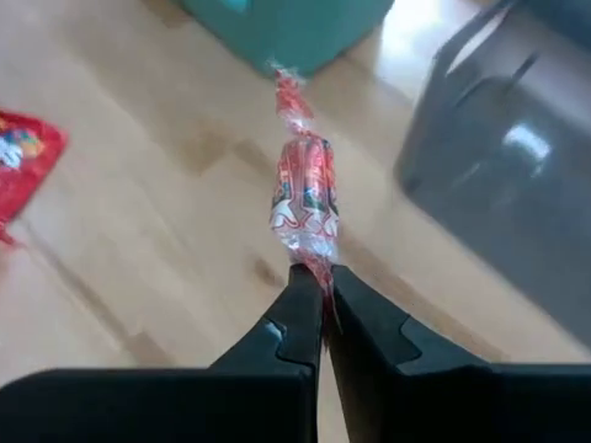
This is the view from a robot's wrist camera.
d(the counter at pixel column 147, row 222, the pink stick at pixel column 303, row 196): 5 inches.
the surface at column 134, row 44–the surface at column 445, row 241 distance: 9 inches.
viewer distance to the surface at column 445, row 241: 9 inches.
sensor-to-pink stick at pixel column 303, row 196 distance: 4 inches.
